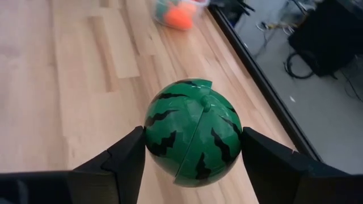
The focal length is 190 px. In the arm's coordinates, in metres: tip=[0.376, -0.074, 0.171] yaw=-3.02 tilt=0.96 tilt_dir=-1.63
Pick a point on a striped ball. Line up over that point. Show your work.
Striped ball: at (193, 131)
Going straight down, the gripper lands at: (198, 134)
Gap right in the image ≈ -0.009 m
Gap up in the image ≈ -0.007 m
Image right, in the arm's axes = (cos(yaw), sin(yaw)) = (cos(-3.02), sin(-3.02)) = (-0.993, -0.121)
Image up, in the arm's axes = (-sin(yaw), cos(yaw)) = (0.121, -0.993)
Move = gap right · image right + gap up · image up = -0.009 · (-0.993, -0.121) + (-0.007) · (0.121, -0.993) = (0.008, 0.008) m
Goal = tip + move = (0.376, -0.074) + (0.008, 0.008) = (0.384, -0.066) m
Distance to move = √(0.008² + 0.008²) = 0.011 m
Lined up before the move (within 0.02 m)? 0.011 < 0.02, so yes
